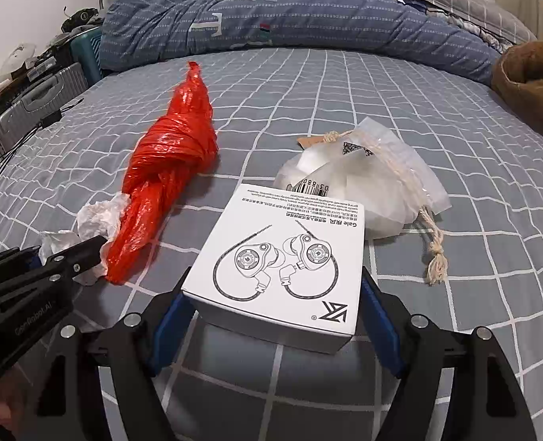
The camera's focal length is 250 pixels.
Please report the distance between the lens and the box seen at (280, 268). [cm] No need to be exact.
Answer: about 10 cm
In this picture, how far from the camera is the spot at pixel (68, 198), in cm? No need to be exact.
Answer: about 19 cm
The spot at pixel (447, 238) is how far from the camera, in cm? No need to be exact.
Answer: about 14 cm
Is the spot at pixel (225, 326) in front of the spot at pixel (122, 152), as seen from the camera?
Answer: yes
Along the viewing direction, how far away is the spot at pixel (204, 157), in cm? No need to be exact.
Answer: about 17 cm
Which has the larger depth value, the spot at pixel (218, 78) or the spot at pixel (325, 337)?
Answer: the spot at pixel (218, 78)
